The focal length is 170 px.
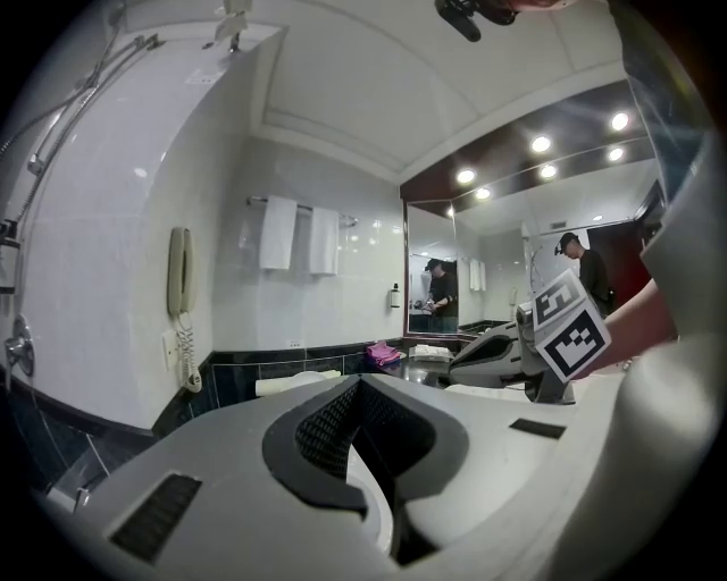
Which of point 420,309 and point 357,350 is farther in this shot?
point 420,309

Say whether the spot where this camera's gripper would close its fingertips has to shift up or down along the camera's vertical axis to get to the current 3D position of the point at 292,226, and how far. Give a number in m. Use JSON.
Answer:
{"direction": "up", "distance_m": 0.352}

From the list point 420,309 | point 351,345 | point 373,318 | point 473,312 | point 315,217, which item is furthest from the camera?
point 473,312

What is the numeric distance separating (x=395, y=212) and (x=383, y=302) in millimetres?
692

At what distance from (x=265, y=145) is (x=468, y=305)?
7.425 ft

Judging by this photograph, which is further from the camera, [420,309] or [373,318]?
[420,309]

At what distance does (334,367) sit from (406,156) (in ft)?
4.88

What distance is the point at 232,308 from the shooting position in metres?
0.69

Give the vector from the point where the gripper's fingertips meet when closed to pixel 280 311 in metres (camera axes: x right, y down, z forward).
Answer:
(-0.413, 0.065, 0.698)

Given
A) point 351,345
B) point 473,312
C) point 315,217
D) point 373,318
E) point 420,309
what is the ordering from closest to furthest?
1. point 315,217
2. point 351,345
3. point 373,318
4. point 420,309
5. point 473,312

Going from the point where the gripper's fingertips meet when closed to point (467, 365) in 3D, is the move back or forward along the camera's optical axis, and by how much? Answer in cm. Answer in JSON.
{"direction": "forward", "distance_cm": 8.0}

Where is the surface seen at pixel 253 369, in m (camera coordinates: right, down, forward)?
(-0.530, 0.405, 0.721)

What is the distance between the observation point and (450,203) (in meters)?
1.19

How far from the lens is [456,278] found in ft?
3.83

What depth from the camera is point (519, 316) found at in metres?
0.17

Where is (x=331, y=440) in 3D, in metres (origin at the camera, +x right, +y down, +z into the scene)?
(-0.015, 0.077, 0.069)

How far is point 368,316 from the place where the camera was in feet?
3.52

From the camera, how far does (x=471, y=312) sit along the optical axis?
177.1 cm

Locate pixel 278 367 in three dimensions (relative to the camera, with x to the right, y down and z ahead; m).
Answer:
(-0.421, 0.407, 0.785)

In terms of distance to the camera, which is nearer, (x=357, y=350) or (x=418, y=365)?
(x=418, y=365)

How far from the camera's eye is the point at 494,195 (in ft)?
3.44

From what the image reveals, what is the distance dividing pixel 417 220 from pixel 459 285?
604 millimetres

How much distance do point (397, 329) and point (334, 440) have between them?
1.17 meters

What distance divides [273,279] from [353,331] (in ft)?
1.79

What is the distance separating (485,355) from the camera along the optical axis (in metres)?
0.20

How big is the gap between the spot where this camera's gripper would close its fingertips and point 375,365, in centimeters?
90.3

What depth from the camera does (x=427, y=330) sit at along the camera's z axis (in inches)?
47.11
